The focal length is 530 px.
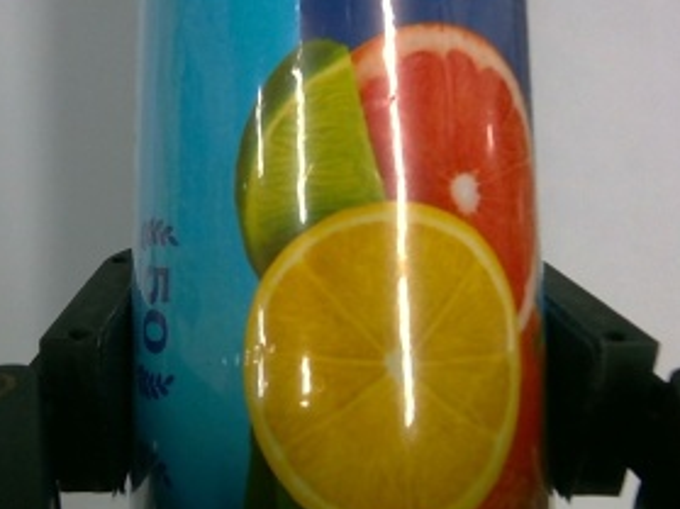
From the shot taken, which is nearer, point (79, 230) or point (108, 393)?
point (108, 393)

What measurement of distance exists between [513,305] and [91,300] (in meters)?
0.060

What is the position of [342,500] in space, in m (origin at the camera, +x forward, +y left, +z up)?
(0.063, 0.000, -0.029)

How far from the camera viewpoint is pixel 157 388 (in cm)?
7.0

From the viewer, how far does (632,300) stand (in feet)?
1.052

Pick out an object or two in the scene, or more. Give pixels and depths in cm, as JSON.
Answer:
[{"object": "roll", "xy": [342, 235], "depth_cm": 6.5}]

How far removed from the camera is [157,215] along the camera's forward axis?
0.236 feet

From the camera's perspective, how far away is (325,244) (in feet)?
0.213

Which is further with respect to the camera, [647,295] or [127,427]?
[647,295]

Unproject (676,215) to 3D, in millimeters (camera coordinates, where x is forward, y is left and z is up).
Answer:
(336, -195, 23)

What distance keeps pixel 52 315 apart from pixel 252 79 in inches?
6.29

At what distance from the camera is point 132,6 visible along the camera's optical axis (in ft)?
0.651

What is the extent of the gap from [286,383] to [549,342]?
0.136ft

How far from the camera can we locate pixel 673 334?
33.6cm

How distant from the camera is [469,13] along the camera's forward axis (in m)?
0.072

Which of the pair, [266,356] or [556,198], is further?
[556,198]

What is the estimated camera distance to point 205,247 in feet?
0.222

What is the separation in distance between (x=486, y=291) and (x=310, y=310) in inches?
0.89
